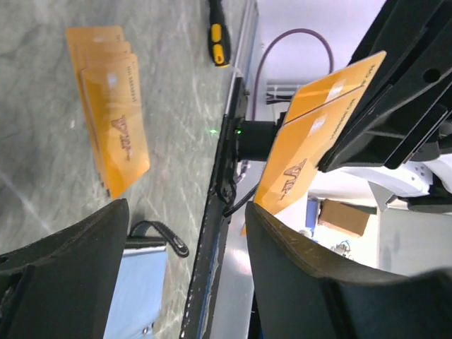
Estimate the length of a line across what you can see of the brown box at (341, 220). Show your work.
Actual span ~ 21.2 cm
Edge pixels: (338, 230), (347, 206)
Span in the image = sqrt((347 - 338)**2 + (230 - 206)**2) = 26 px
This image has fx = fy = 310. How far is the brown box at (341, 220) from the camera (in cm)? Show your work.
Distance from the camera = focal length * actual span / span in the image = 310 * 21.2 / 26 = 252.8 cm
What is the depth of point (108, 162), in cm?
19.9
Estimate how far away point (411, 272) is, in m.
2.316
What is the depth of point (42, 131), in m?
0.152
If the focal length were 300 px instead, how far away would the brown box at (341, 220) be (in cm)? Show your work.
Distance from the camera = focal length * actual span / span in the image = 300 * 21.2 / 26 = 244.6 cm
